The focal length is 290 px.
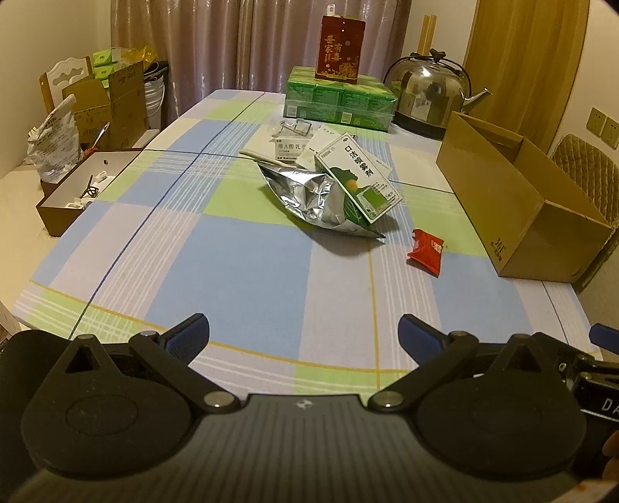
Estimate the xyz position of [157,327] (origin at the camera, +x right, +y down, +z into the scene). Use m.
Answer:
(-0.136, 0.073, 0.234)

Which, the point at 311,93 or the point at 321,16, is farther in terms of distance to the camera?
the point at 321,16

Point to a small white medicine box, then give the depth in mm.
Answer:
(289, 149), 460 mm

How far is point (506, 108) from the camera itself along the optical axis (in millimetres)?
726

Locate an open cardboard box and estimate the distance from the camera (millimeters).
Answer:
(518, 205), 296 millimeters

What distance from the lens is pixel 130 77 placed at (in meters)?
0.974

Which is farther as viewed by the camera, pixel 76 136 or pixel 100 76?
pixel 100 76

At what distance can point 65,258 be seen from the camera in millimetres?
269

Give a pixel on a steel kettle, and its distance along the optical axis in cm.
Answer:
(430, 93), 62.9 cm

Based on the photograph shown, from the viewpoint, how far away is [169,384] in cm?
6.5

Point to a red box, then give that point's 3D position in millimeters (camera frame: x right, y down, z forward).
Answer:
(340,48), at (83, -467, 561)

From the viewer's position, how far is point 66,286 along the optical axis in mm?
241

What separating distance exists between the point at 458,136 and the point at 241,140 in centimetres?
41.8

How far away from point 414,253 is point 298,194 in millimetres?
160

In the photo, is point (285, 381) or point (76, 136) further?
point (76, 136)

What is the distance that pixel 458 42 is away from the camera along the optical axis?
2.207 ft

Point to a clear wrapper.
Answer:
(291,128)

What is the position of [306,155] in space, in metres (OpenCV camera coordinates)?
(0.003, -0.127, 0.386)

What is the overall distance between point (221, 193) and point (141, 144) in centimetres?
112.5

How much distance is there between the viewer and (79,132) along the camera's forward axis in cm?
87.7

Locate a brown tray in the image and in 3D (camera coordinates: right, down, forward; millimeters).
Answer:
[77,190], at (-751, -189, 721)

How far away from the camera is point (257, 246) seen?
328 millimetres

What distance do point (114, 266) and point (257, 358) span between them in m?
0.194
